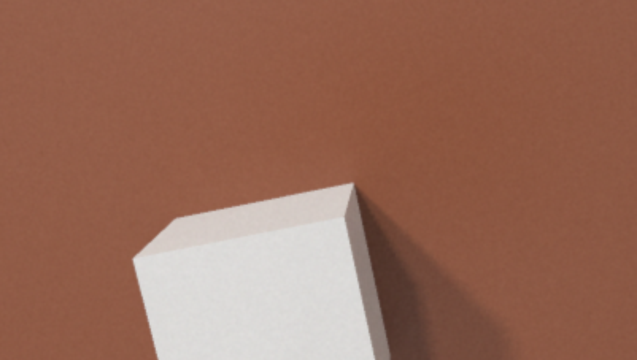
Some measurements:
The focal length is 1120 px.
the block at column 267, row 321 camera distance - 0.185 m
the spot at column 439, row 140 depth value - 0.214 m
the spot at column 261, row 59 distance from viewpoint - 0.214 m
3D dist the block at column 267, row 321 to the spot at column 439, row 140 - 0.053 m
